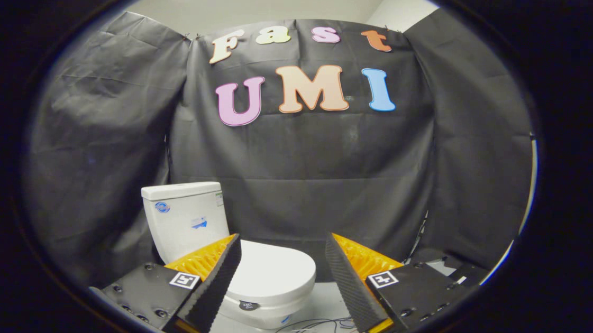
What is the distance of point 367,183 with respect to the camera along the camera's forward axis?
2.705 feet

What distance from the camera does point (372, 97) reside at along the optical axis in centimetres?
79.1

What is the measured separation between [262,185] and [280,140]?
0.277 m

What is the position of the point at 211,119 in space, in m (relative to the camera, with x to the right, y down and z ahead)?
(-0.489, -0.320, 0.886)

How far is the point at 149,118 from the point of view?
65.7 centimetres

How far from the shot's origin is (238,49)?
2.832 ft

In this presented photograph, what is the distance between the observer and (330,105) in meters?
0.801

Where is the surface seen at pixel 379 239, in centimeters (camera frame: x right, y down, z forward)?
(45.7, 45.2, 78.9)

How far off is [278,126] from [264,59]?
51.1cm

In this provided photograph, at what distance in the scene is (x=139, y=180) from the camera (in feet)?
2.018

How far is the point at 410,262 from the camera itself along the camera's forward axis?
78.6cm

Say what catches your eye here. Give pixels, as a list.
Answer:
- pale floor (328, 301)

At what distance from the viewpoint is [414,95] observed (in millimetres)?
764

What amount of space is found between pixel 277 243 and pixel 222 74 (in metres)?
1.216

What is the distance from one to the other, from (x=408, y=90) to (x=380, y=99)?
23.6cm
